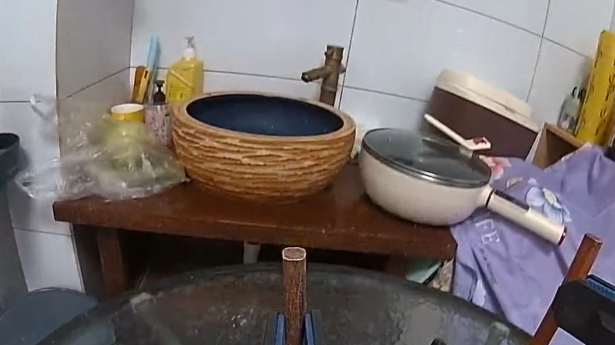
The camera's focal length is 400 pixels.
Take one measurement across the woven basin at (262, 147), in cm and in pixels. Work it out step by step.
Actual size: about 35.0 cm
Edge pixels: (172, 139), (350, 156)
Apparent size = sqrt((350 - 172)^2 + (156 - 139)^2) = 179 px
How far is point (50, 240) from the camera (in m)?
0.772
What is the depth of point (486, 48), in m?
0.990
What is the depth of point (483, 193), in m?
0.725
